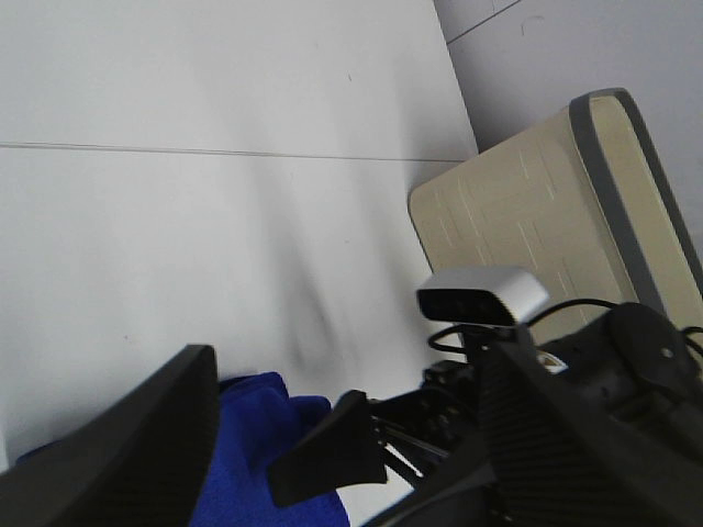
In the left-right direction, the beige bin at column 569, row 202 is displaced from the claw by 20.5cm right.
The blue towel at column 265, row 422 is positioned to the gripper's left.
In the gripper's frame, the blue towel sits relative to its pointing line, up or down, at 15.7cm down.
Along the camera's viewing axis, the blue towel is 34.3cm out.
The approach depth from the fingertips to the beige bin is about 36.9cm.
